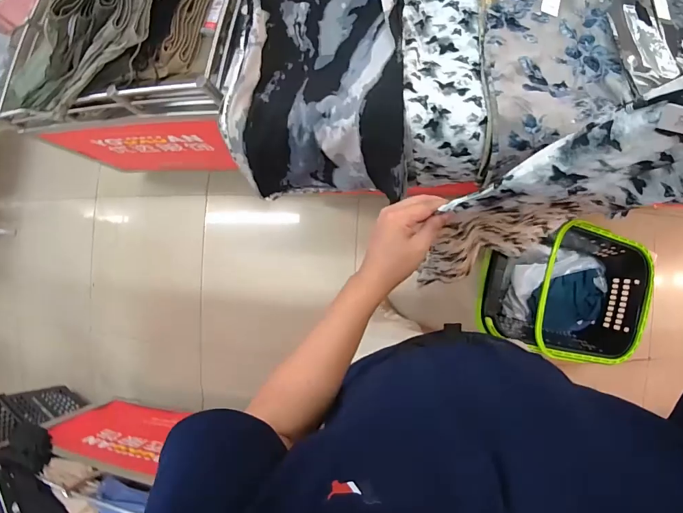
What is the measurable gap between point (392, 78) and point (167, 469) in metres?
0.632

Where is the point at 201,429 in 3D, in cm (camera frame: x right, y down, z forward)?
(-12.4, 14.8, 33.1)

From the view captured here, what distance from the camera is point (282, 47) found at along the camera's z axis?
0.744 m

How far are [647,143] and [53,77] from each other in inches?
41.14

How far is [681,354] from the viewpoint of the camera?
4.613ft

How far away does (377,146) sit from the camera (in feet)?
2.244

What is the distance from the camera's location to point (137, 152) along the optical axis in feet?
3.899

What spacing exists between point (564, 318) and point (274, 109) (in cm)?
117.5

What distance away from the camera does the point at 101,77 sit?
2.690 ft

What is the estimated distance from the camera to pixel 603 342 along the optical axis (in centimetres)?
113.9

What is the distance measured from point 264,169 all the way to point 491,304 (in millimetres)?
682

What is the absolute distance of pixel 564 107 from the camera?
0.630 meters

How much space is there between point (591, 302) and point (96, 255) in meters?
2.100

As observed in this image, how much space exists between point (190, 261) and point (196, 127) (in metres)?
0.736

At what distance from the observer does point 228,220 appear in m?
1.661

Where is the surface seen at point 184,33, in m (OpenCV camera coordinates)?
(-0.347, -0.467, 0.767)

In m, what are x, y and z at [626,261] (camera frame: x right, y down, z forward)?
(0.940, 0.018, 1.169)

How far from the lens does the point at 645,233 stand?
1.378 meters
